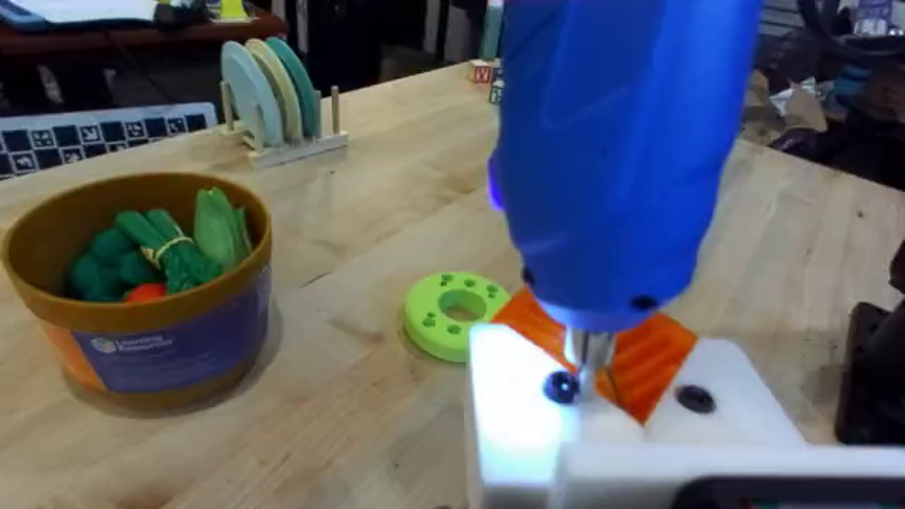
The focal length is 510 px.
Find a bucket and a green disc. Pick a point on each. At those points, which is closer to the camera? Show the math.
Bucket: pixel (159, 354), depth ≈ 27.6 cm
Green disc: pixel (454, 301), depth ≈ 41.7 cm
Comparison: 27.6 < 41.7
Closer: bucket
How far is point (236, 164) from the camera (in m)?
0.578
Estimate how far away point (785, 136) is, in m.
1.275
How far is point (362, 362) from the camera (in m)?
0.369
